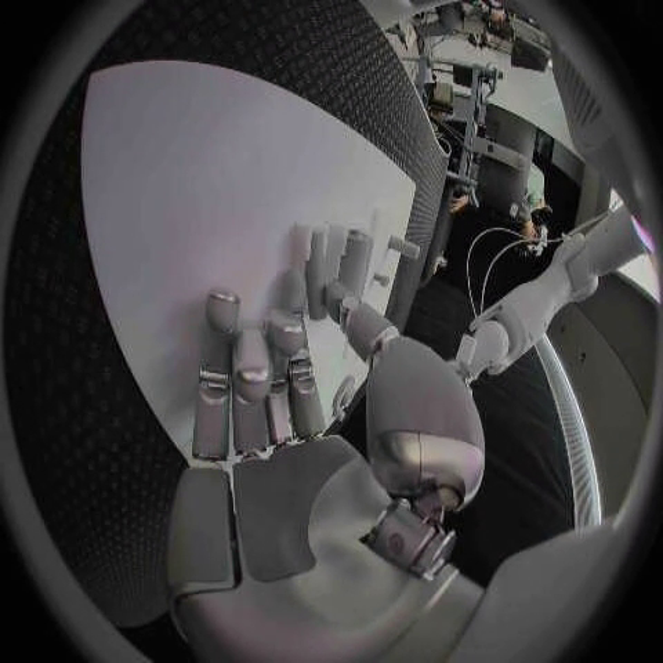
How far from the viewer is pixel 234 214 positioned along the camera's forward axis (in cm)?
8.0

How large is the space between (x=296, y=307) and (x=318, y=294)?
0.023 m

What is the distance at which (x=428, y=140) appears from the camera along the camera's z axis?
260 millimetres

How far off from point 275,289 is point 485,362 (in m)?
0.379

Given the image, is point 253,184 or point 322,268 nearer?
point 253,184

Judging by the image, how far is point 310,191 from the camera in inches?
4.40

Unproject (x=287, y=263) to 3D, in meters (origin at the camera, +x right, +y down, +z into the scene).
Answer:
(-0.027, -0.037, 0.123)

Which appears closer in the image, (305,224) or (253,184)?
(253,184)

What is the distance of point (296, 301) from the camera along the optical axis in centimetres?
14.4

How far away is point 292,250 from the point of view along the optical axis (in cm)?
12.1

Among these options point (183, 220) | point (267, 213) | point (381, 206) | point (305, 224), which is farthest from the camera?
point (381, 206)

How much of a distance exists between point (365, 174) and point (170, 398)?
0.685ft

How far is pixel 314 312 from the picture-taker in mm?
144

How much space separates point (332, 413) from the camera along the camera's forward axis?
347mm

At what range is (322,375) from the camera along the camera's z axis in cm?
24.0

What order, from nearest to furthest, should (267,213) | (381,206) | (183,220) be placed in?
(183,220) < (267,213) < (381,206)

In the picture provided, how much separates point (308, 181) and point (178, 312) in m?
0.101

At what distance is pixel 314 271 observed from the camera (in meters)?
0.126

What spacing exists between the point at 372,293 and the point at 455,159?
3.758 ft

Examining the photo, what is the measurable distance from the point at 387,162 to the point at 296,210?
13.9 cm

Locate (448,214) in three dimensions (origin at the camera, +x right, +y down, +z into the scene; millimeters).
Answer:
(857, -657, 1052)

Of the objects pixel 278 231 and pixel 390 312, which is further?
pixel 390 312

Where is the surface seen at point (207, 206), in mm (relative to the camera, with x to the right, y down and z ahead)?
(-55, -46, 68)
